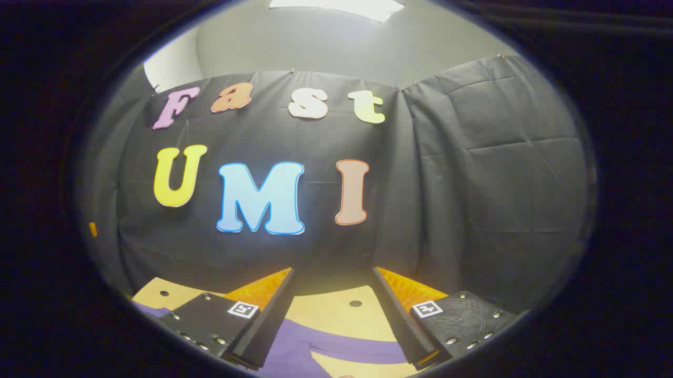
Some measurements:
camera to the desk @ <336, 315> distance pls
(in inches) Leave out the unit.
19.9

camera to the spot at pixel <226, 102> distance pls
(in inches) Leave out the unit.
25.3

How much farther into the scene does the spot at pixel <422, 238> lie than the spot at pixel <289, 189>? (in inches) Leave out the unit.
5.5

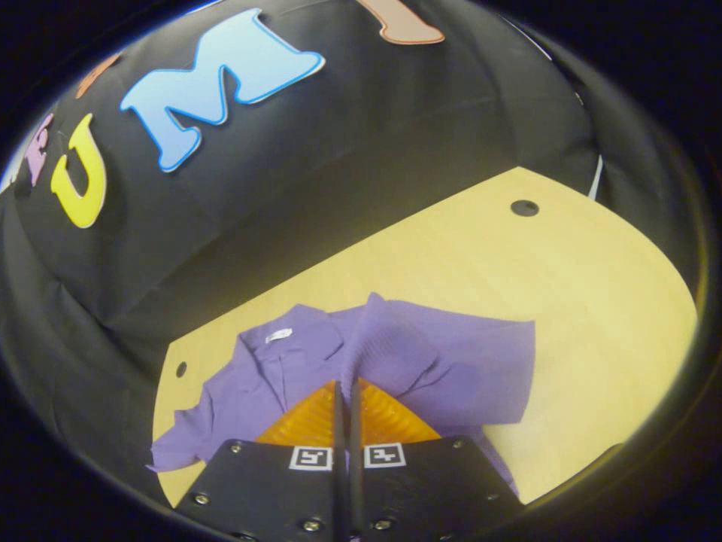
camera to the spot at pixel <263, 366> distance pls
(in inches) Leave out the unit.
13.8

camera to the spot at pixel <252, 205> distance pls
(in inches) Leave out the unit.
16.4

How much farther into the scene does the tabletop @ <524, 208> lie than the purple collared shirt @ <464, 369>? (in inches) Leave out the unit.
6.5

